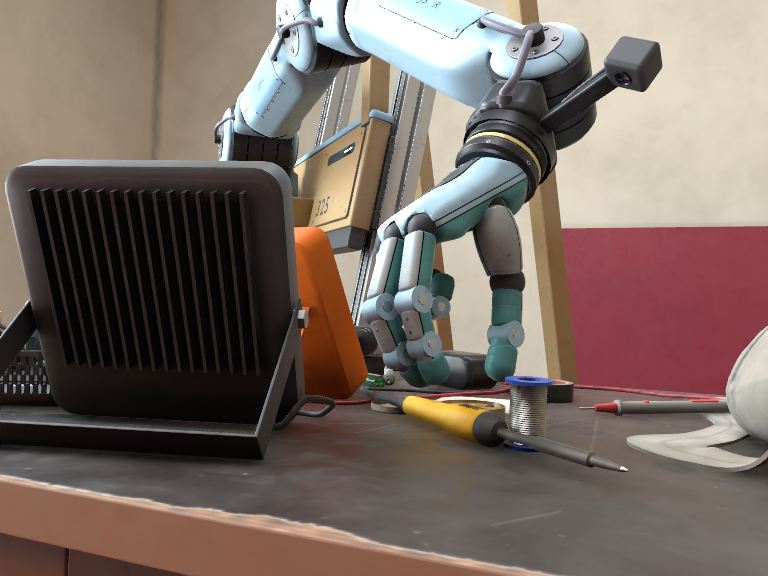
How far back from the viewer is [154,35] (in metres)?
3.360

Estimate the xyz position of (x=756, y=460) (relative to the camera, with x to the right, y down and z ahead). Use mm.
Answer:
(180, 83, 322)

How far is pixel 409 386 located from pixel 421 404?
0.207 m

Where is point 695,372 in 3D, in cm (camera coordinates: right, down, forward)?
(112.0, 30.4, 240.3)

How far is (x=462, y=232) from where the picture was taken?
0.395 metres

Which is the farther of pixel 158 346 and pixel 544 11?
pixel 544 11

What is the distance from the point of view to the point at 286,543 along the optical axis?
0.742 feet

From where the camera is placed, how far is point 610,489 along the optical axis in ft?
0.966

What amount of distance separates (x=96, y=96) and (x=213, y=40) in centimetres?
62.8

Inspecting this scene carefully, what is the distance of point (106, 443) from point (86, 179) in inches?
5.62

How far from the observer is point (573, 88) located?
18.70 inches

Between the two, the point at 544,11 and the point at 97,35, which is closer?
the point at 544,11

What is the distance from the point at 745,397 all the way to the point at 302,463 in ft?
0.898

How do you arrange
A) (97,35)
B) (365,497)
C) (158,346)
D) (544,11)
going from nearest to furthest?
1. (365,497)
2. (158,346)
3. (544,11)
4. (97,35)

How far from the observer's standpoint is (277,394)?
0.347 m

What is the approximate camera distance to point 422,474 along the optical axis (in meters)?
0.310

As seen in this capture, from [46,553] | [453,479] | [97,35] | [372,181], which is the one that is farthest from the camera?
[97,35]

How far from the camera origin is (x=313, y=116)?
3041 mm

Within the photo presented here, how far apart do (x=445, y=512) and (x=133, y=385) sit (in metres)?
0.239

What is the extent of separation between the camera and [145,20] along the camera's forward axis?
129.89 inches

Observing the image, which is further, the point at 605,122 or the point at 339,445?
the point at 605,122

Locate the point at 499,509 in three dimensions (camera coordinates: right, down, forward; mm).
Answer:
(45, 86, 260)

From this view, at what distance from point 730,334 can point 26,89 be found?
9.353 feet
